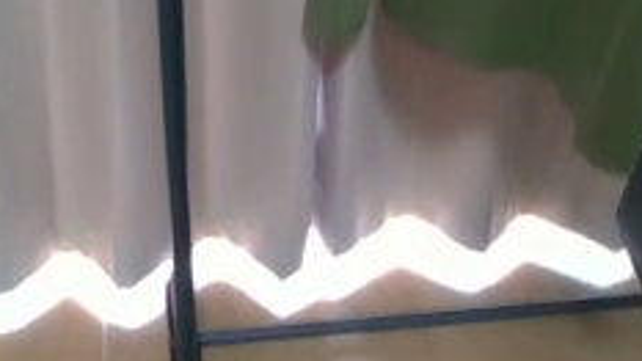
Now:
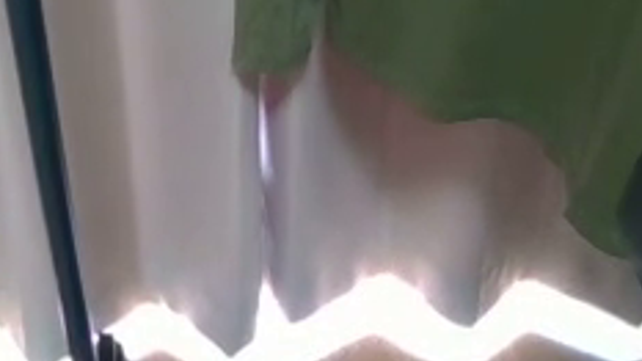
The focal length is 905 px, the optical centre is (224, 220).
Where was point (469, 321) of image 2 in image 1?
[481, 247]
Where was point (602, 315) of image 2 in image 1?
[587, 245]
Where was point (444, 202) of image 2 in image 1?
[464, 148]
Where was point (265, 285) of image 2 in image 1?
[313, 222]
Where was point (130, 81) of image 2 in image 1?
[212, 51]
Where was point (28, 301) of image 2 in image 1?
[116, 238]
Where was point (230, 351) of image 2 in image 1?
[282, 276]
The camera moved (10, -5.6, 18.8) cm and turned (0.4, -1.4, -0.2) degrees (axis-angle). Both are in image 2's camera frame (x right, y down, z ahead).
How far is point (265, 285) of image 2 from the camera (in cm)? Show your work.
Match in image 1: (313, 222)
Lens distortion: small
Corrected for the turn = (313, 222) rotated by (-0.4, 1.4, 0.2) degrees = (335, 229)
Shift in x = 335 - 265 = 70 px
Pixels from centre = 335 - 224 = 111 px
Depth = (focal length × move right - pixels from centre × move ahead) / shift = (905 × 10 - 111 × 18.8) / 70 = (9050 - 2086.8) / 70 = 6963.2 / 70 = 99.5 cm
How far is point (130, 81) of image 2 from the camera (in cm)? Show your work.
Match in image 1: (212, 51)
Lens distortion: small
Corrected for the turn = (212, 51) rotated by (-0.4, 1.4, 0.2) degrees = (235, 58)
Shift in x = 235 - 130 = 105 px
Pixels from centre = 235 - 224 = 11 px
Depth = (focal length × move right - pixels from centre × move ahead) / shift = (905 × 10 - 11 × 18.8) / 105 = (9050 - 206.8) / 105 = 8843.2 / 105 = 84.2 cm
